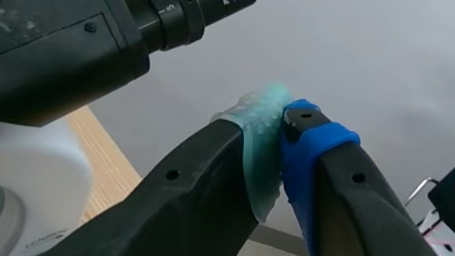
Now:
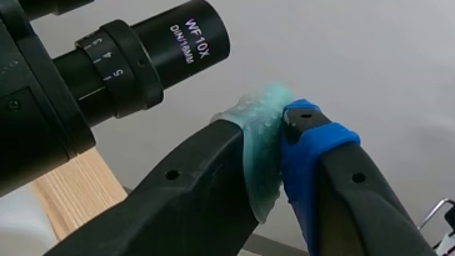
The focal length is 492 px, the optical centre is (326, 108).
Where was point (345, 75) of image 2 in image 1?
[330, 59]
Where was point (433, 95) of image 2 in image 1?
[415, 78]
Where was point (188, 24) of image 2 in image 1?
out of view
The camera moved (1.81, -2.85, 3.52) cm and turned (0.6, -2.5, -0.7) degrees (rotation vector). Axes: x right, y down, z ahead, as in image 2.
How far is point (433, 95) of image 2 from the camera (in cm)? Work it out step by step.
Match in image 1: (415, 78)
Lens distortion: small
Corrected for the turn = (415, 78) rotated by (-0.6, 2.5, 0.7) degrees = (438, 84)
Parallax in y = 84 - 95 = -11 px
Pixels from centre = 84 - 108 = -24 px
Depth = (focal length × move down - pixels from centre × move ahead) / parallax = (492 × (-2.85) - (-24) × 3.52) / (-11) = (-1402.2 - (-84.48)) / (-11) = -1317.72 / (-11) = 119.8 cm
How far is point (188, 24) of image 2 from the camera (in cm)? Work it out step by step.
Match in image 1: out of view, so can't triangulate
Estimated depth ≈ 19.4 cm
